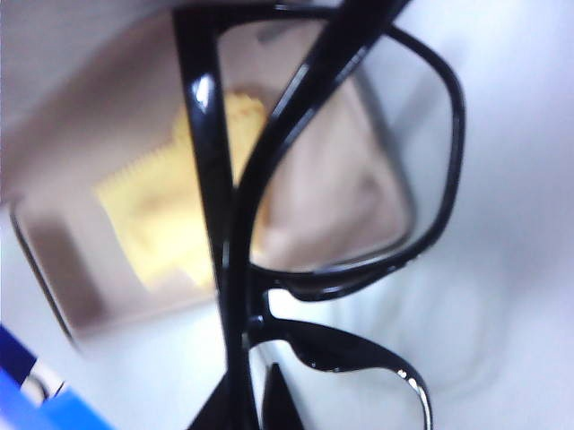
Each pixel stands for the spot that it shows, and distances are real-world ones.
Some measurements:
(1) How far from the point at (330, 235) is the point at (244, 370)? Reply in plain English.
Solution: My estimate is 5.9 centimeters.
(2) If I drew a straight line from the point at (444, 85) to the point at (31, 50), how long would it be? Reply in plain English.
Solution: 16.6 centimeters
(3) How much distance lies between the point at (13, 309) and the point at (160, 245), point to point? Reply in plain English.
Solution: Just about 13.8 centimeters.
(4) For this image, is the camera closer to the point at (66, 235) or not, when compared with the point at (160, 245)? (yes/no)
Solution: No
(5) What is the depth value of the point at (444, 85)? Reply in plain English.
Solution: About 11.0 centimeters from the camera.
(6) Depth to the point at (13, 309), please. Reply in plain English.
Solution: 23.6 centimeters from the camera.
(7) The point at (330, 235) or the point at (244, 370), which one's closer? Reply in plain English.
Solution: The point at (244, 370) sits closer.
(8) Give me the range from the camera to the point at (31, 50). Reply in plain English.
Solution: 17.1 centimeters or so.
